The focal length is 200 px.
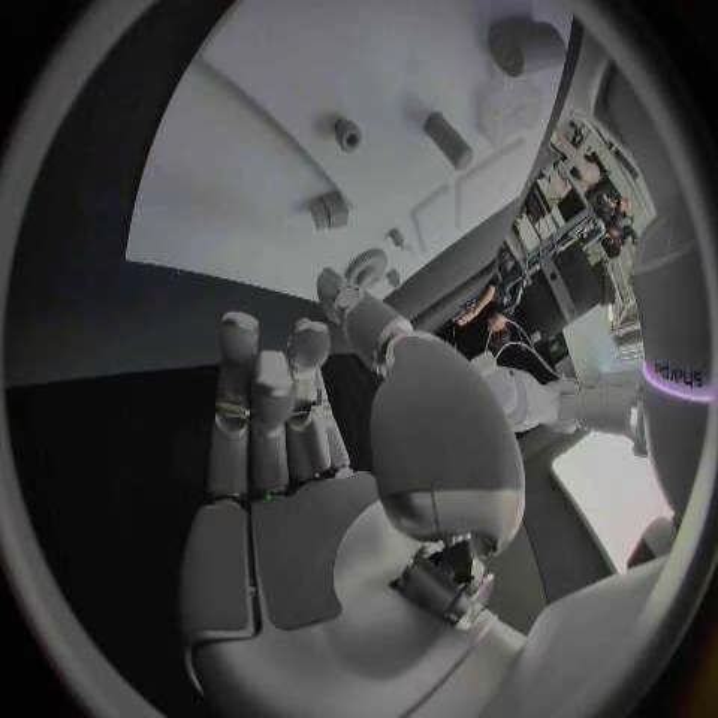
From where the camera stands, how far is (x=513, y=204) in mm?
288

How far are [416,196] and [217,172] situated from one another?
183mm

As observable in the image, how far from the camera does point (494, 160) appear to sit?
0.16 metres

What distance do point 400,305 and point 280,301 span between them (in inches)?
14.30

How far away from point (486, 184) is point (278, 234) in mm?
261

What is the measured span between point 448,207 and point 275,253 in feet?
0.69

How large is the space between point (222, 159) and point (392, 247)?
0.719 feet

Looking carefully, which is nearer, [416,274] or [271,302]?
[271,302]

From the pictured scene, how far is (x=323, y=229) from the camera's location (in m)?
0.16

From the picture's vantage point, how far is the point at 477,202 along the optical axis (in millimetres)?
230

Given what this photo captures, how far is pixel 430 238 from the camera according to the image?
0.27m

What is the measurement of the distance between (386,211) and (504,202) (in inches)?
10.57

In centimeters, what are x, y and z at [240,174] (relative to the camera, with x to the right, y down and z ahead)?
(-6.7, -8.7, 8.8)

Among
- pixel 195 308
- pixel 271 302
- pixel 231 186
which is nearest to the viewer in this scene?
pixel 231 186

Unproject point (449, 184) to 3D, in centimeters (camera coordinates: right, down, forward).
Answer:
(10.8, -15.6, 17.9)

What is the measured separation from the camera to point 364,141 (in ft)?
0.32

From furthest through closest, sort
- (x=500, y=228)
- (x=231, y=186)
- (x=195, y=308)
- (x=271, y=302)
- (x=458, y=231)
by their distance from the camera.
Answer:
1. (x=500, y=228)
2. (x=458, y=231)
3. (x=271, y=302)
4. (x=195, y=308)
5. (x=231, y=186)

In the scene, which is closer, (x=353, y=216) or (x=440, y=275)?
(x=353, y=216)

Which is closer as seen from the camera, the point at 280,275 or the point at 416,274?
the point at 280,275

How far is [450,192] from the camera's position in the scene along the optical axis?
189 mm

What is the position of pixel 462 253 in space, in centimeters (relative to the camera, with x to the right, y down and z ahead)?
(25.9, -19.9, 41.1)

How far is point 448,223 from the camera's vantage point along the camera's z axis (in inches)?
9.94

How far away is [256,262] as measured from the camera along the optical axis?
0.16m
